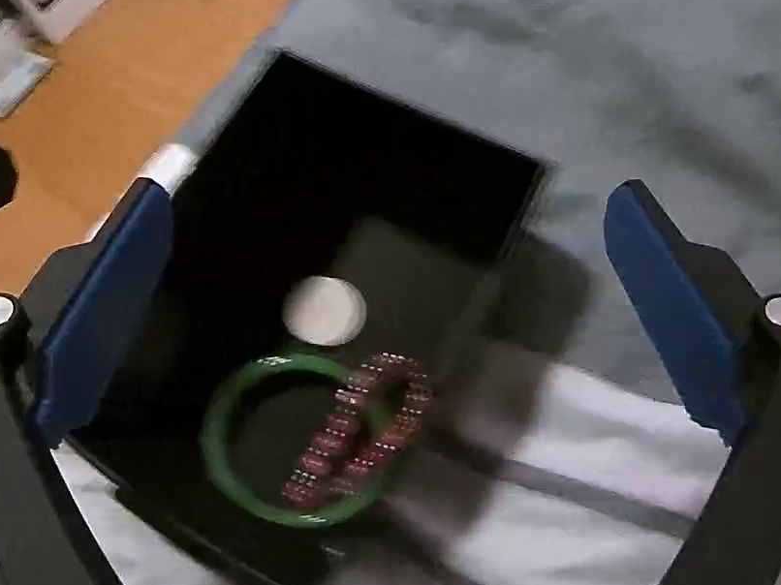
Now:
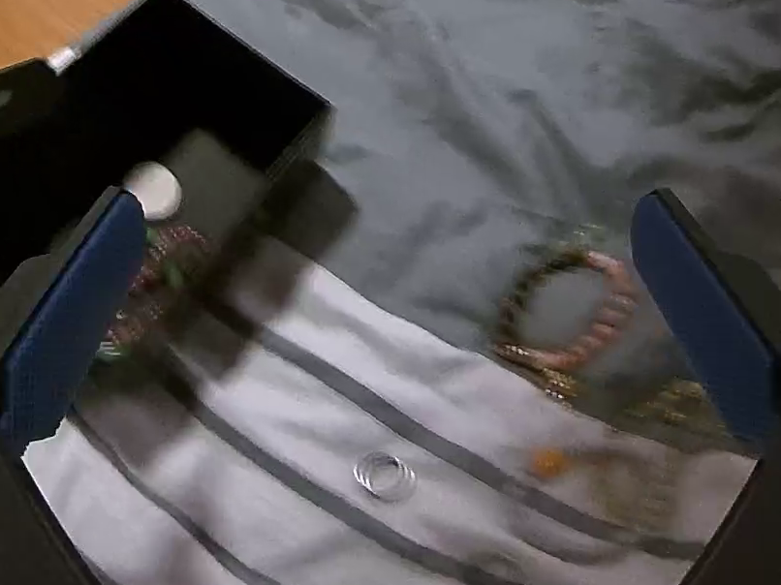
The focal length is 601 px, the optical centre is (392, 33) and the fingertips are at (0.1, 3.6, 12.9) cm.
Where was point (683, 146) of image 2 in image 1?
out of view
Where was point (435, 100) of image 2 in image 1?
[652, 112]
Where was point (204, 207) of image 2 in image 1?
[402, 321]
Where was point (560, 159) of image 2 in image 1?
out of view
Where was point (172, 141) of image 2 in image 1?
[339, 244]
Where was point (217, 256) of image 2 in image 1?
[438, 383]
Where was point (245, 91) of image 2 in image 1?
[424, 163]
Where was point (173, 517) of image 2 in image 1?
out of view
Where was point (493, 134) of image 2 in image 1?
[732, 139]
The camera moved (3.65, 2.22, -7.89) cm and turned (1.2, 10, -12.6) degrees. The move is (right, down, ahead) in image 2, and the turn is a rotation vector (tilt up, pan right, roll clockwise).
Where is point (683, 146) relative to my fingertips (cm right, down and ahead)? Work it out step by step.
Same point in image 1: out of view, so can't triangulate
Depth by eye: about 29.8 cm
Right of the camera: about 16.0 cm
Down from the camera: about 6.2 cm
Offset = (right, down, depth) - fingertips = (16.0, 6.2, 29.8) - (0.1, 3.6, 12.9) = (15.9, 2.6, 16.9) cm
Would closing now pinch that exact spot? no
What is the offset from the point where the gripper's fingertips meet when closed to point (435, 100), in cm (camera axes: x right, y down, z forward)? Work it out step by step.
Same point in image 1: (652, 112)
Lens distortion: too large to triangulate
Depth by eye: about 34.4 cm
Right of the camera = (x - centre x) * depth / focal length = (435 - 392) * 34.4 / 601 = 2.5 cm
Down from the camera = (y - centre y) * depth / focal length = (100 - 33) * 34.4 / 601 = 3.8 cm
Offset = (right, down, depth) - fingertips = (2.5, 3.8, 34.4) - (0.1, 3.6, 12.9) = (2.4, 0.2, 21.5) cm
Would closing now pinch that exact spot? no
